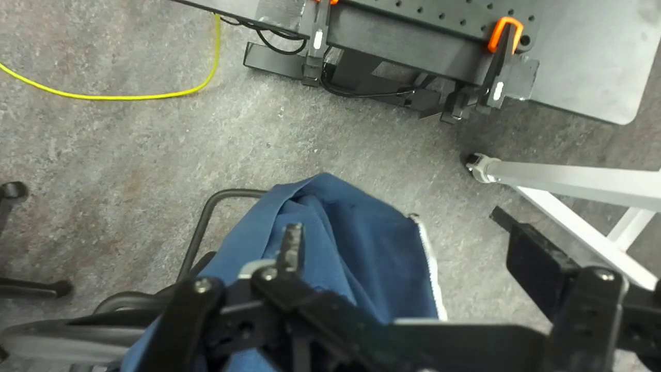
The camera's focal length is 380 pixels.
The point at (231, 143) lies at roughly 48.6 inches from the camera.
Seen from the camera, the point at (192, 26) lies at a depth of 47.1 inches.
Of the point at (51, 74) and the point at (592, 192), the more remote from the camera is the point at (51, 74).
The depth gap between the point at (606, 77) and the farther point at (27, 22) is 27.5 inches.
